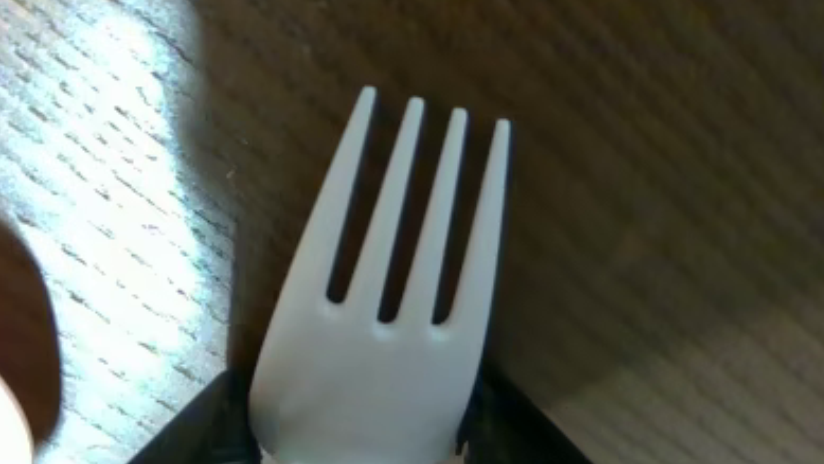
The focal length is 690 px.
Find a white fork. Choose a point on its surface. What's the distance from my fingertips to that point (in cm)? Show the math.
Where the fingertips would meet: pixel (346, 408), depth ≈ 9.5 cm
White fork: pixel (363, 382), depth ≈ 8.5 cm
Ahead = object depth - fingertip depth = 8.5 - 9.5 = -1.0 cm
Right of the fingertips ≈ 0.2 cm
Down from the fingertips ≈ -0.7 cm
Straight-line distance = √(ahead² + right² + down²) = √((-1.0)² + 0.2² + (-0.7)²) = 1.2 cm
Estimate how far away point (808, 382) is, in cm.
9.2
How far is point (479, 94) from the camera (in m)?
0.075
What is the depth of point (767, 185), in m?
0.079
